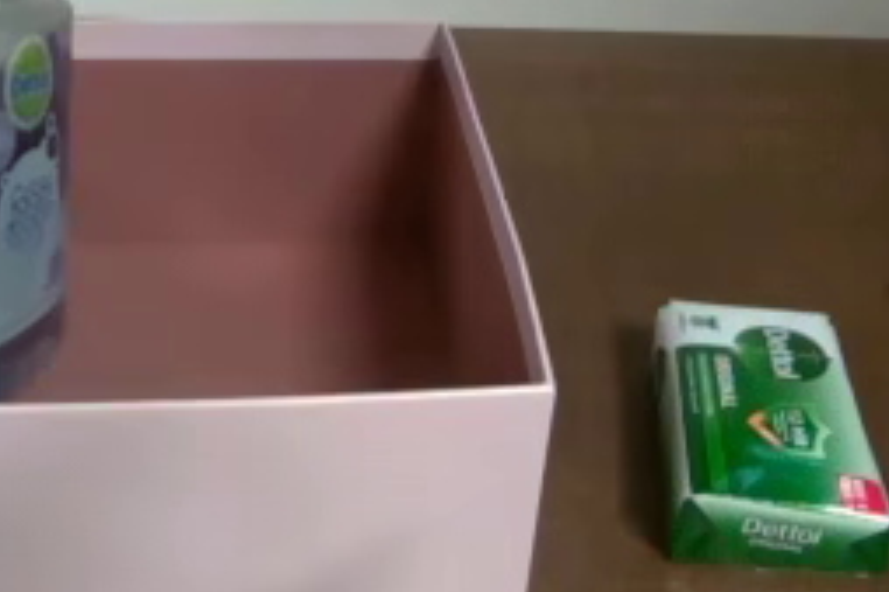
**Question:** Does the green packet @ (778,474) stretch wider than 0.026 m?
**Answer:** Yes

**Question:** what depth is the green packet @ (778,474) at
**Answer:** The camera is 30.2 cm from the green packet @ (778,474).

